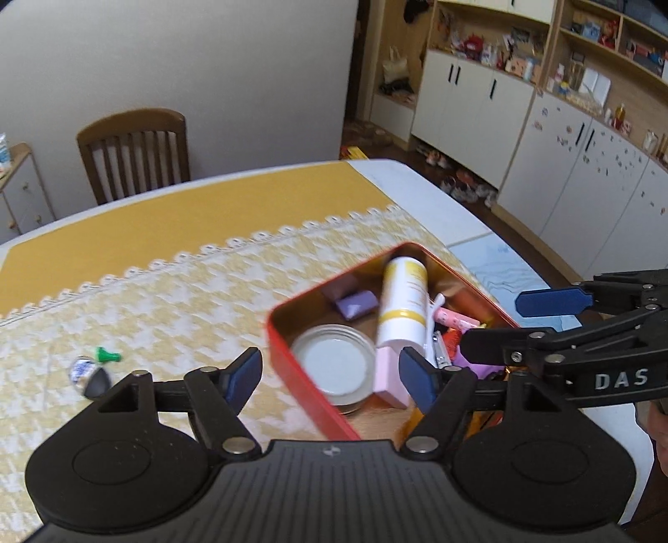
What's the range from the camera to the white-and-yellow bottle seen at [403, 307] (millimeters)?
270 mm
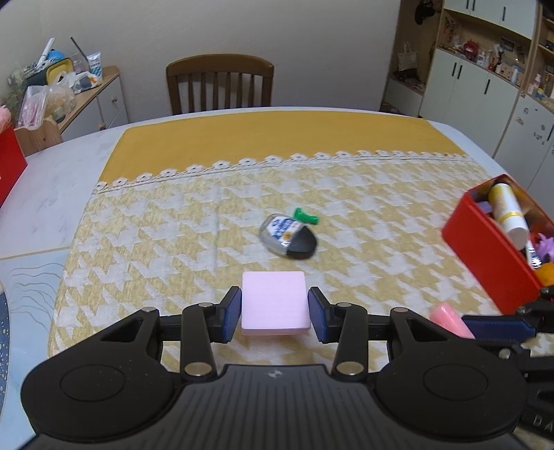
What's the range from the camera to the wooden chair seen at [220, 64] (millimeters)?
838 mm
